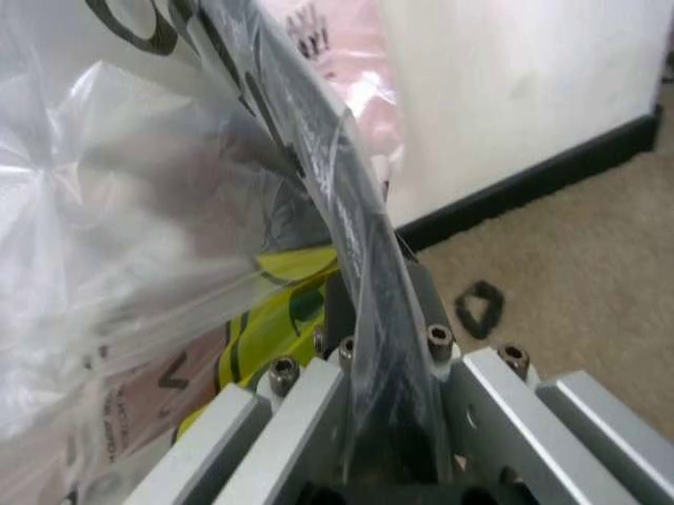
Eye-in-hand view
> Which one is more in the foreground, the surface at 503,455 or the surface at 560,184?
surface at 503,455
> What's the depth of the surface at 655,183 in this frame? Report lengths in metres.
0.468
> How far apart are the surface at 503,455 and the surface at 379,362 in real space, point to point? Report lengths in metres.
0.031
